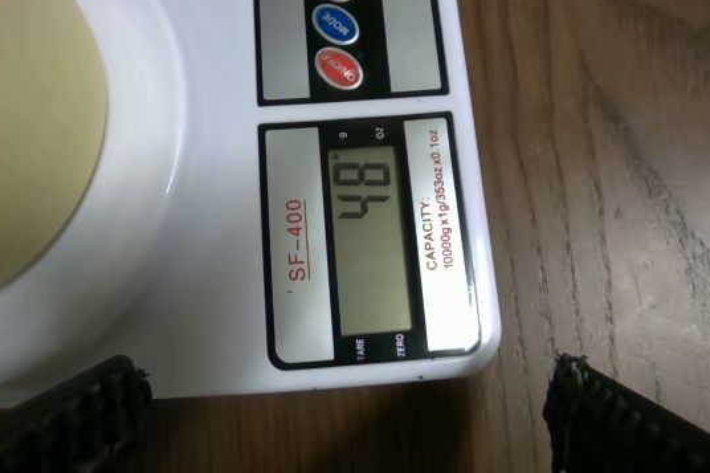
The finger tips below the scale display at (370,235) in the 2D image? Yes.
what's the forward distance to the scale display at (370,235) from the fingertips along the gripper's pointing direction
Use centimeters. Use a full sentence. The approach-axis offset between the TCP and the scale display at (370,235) is 3.5 centimeters.
